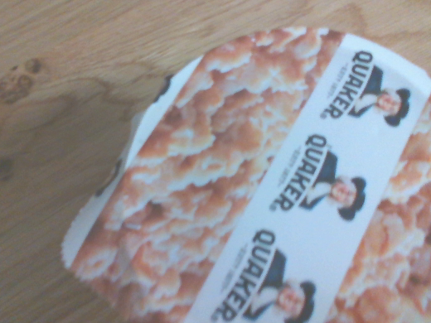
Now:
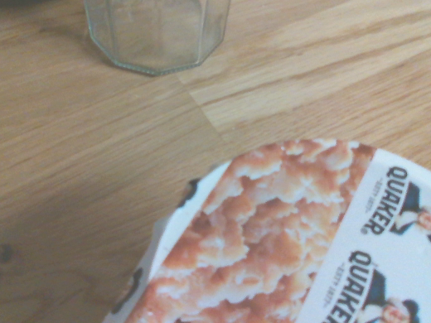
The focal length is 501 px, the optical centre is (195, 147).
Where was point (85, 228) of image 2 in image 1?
[100, 45]
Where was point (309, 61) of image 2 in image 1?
out of view
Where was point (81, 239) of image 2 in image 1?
[97, 53]
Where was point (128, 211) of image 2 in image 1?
[137, 29]
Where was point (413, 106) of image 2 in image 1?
out of view
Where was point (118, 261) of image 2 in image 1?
[128, 70]
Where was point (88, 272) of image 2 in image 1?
[104, 79]
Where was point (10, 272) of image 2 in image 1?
[40, 79]
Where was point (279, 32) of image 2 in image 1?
out of view
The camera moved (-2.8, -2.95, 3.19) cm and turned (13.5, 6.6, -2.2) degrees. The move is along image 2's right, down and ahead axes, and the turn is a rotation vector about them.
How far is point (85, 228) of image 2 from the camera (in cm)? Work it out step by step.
Same point in image 1: (100, 45)
Lens distortion: small
Without the rotation = (100, 45) rotated by (-13.5, -6.6, 2.2) degrees = (43, 159)
Disparity in y = 159 - 228 = -69 px
Pixels from centre = 159 - 147 = 12 px
Depth = (focal length * move down - pixels from centre * move ahead) / disparity = (501 * (-2.95) - 12 * 3.19) / (-69) = (-1477.95 - 38.28) / (-69) = -1516.23 / (-69) = 22.0 cm
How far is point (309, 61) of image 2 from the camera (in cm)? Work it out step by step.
Same point in image 1: out of view, so can't triangulate
Estimated depth ~ 28.8 cm
